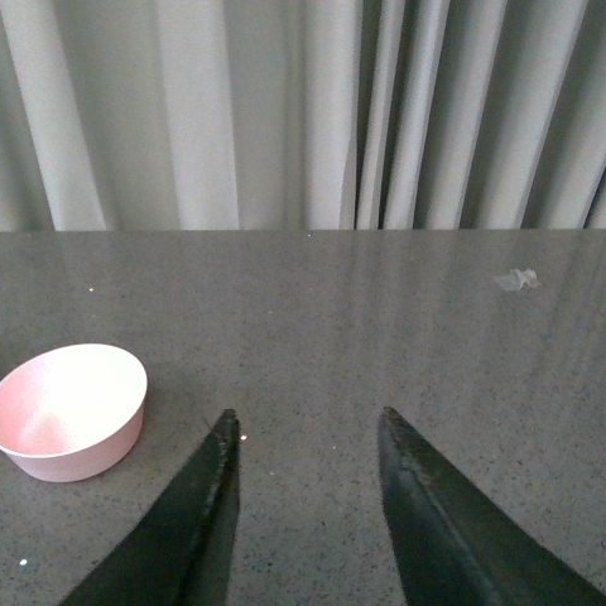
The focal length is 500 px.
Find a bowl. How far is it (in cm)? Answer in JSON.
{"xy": [67, 412], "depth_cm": 41.7}
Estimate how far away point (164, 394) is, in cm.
44.1
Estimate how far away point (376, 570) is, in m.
0.308
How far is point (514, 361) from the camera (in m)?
0.474
